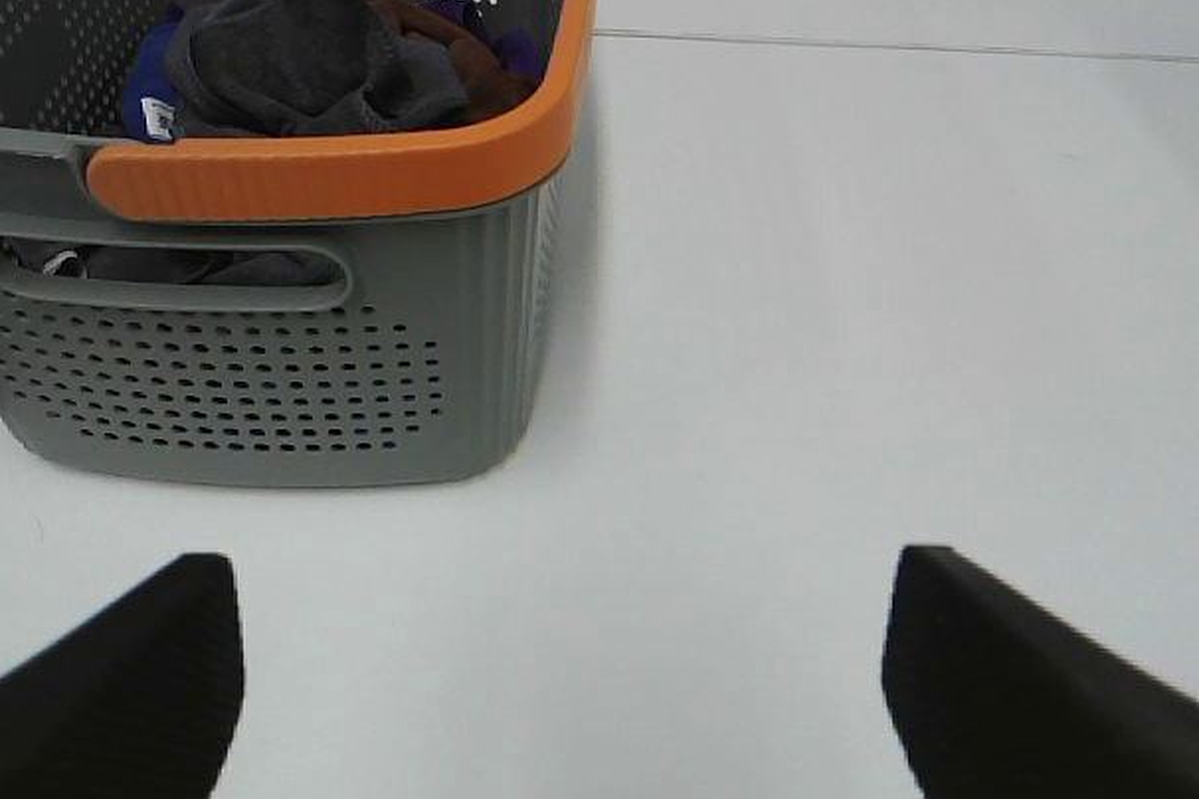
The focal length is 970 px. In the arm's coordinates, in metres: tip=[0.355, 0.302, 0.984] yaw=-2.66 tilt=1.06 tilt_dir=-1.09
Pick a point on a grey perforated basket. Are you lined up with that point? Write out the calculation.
Grey perforated basket: at (272, 355)
Where the gripper would land, going straight down: below the picture
Offset right in the picture ≈ -0.101 m
Offset up in the picture ≈ 0.177 m
Picture right, in the arm's axes = (cos(yaw), sin(yaw)) = (cos(-2.66), sin(-2.66)) = (-0.886, -0.463)
Picture up, in the arm's axes = (-sin(yaw), cos(yaw)) = (0.463, -0.886)
Move = offset right × picture right + offset up × picture up = -0.101 × (-0.886, -0.463) + 0.177 × (0.463, -0.886) = (0.171, -0.110) m
Target = tip + move = (0.355, 0.302) + (0.171, -0.110) = (0.526, 0.192) m
Distance to move = √(0.171² + (-0.110)²) = 0.203 m
Lined up (within 0.02 m)? 0.203 ≥ 0.02, so no
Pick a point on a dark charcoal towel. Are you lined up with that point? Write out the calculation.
Dark charcoal towel: at (299, 60)
Where the gripper would land, going straight down: below the picture
Offset right in the picture ≈ -0.120 m
Offset up in the picture ≈ 0.356 m
Picture right, in the arm's axes = (cos(yaw), sin(yaw)) = (cos(-2.66), sin(-2.66)) = (-0.886, -0.463)
Picture up, in the arm's axes = (-sin(yaw), cos(yaw)) = (0.463, -0.886)
Move = offset right × picture right + offset up × picture up = -0.120 × (-0.886, -0.463) + 0.356 × (0.463, -0.886) = (0.271, -0.260) m
Target = tip + move = (0.355, 0.302) + (0.271, -0.260) = (0.626, 0.042) m
Distance to move = √(0.271² + (-0.260)²) = 0.376 m
Lined up (within 0.02 m)? 0.376 ≥ 0.02, so no
